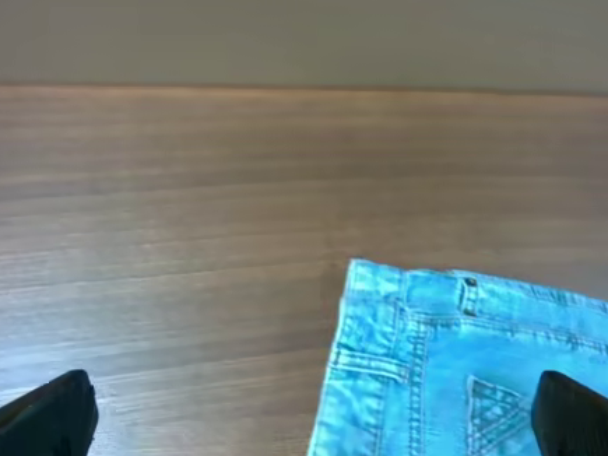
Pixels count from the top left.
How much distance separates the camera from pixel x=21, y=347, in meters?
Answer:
0.312
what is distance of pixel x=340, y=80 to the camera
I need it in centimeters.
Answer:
42.4
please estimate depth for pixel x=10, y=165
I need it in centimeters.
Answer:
37.0
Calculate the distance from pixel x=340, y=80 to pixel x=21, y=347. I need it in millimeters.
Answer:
334
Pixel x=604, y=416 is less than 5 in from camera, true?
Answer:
Yes
